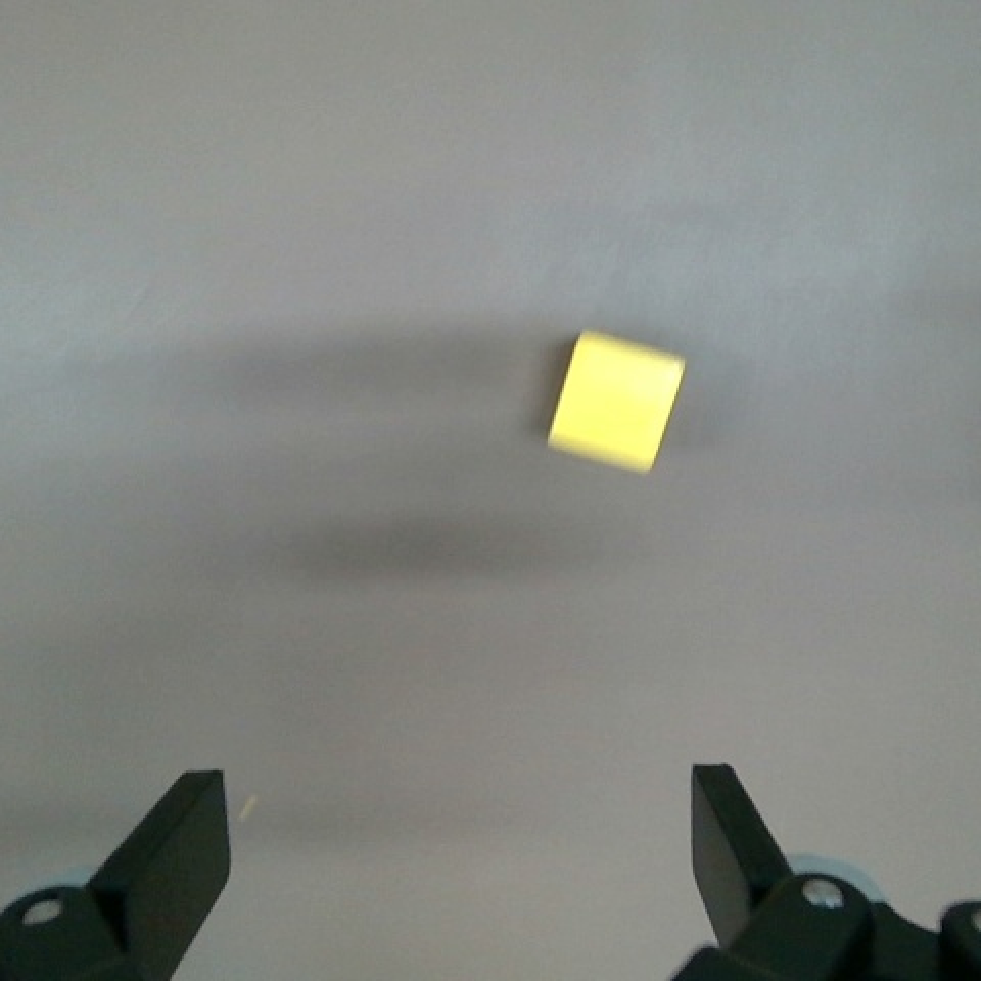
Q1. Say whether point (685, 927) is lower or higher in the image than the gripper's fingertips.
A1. lower

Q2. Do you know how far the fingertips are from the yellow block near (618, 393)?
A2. 8.6 in

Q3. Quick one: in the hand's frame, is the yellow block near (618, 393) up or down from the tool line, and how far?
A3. 3.2 in up

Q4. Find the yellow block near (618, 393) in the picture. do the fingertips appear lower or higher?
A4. lower

